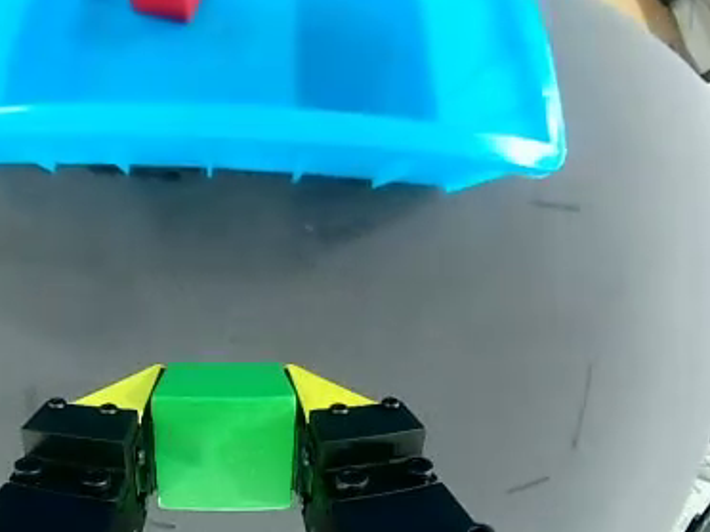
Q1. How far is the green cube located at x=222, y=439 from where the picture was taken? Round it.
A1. 0.09 meters.

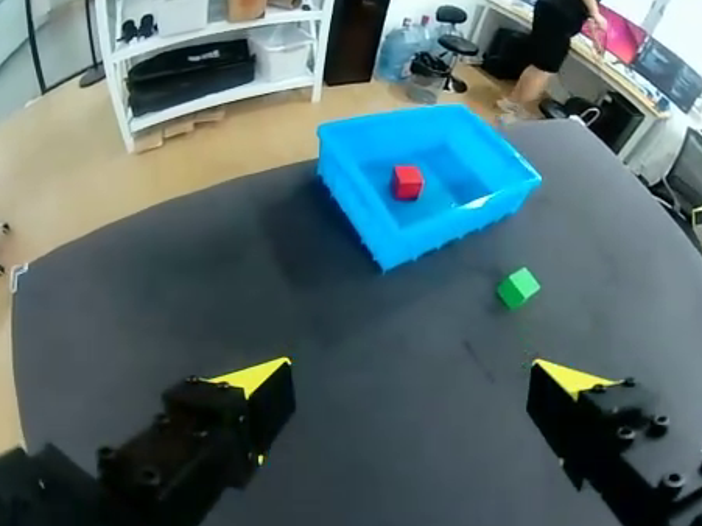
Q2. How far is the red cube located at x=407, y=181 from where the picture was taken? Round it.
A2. 0.36 meters.

